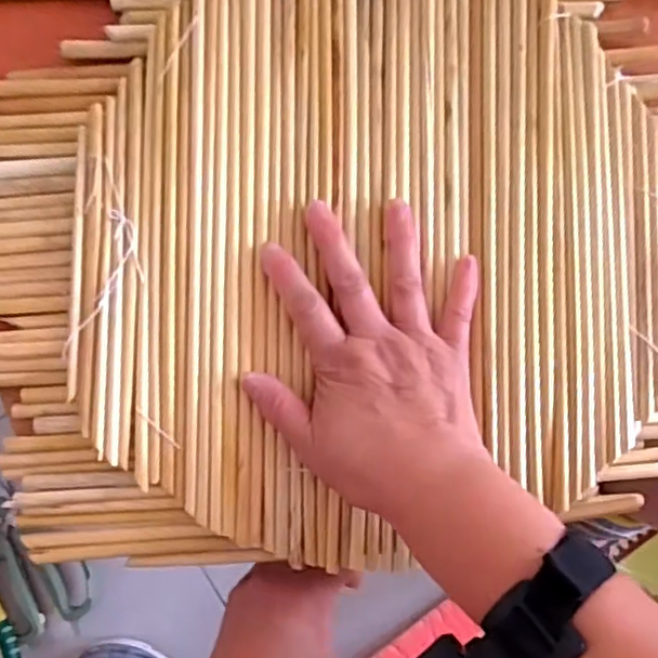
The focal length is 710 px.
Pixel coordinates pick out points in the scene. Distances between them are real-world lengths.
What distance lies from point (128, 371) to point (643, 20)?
35.0 cm

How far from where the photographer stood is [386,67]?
0.411 metres

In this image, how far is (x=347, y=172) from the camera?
0.405m

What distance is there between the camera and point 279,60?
411mm

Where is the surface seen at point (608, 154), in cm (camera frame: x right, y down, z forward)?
(15.5, -9.5, 40.5)

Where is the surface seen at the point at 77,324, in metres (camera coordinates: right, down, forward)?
(-0.136, -0.002, 0.386)

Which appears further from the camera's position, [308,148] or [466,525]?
[308,148]

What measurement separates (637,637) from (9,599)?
53.7 centimetres

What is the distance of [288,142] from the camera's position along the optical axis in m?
0.406

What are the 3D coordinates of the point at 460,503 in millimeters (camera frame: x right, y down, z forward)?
(61, 81, 321)

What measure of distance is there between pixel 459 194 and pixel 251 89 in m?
0.129

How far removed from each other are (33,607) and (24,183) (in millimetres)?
392

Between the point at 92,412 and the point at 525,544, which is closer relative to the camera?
the point at 525,544

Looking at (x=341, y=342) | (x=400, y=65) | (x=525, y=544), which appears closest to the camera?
(x=525, y=544)

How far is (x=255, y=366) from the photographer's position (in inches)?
15.39

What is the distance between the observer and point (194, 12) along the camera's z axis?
1.352 ft

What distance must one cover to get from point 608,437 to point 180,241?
26.0 centimetres

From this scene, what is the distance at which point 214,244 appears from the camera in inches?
15.65

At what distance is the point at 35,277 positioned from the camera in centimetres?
40.2

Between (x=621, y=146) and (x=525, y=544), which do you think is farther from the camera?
(x=621, y=146)

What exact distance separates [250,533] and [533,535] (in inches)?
6.20

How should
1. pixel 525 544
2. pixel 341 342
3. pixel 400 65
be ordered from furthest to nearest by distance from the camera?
pixel 400 65 → pixel 341 342 → pixel 525 544

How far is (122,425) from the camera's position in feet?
1.259
